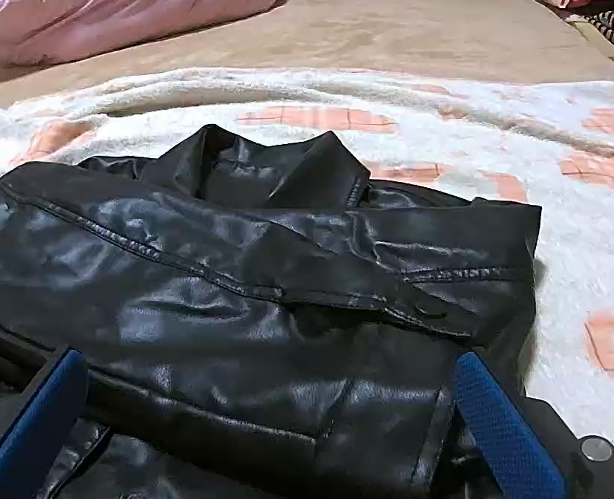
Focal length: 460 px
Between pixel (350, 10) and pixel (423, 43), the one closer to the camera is pixel (423, 43).
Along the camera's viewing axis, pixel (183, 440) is 19.0 centimeters out.
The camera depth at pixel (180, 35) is 99.6 centimeters.
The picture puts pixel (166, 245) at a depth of 28.0 centimeters.
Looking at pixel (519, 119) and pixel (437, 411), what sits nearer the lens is pixel (437, 411).
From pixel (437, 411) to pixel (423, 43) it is 79.9 centimeters.
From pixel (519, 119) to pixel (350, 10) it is 81.3 centimeters.
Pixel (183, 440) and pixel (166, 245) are 13.2 centimeters apart.
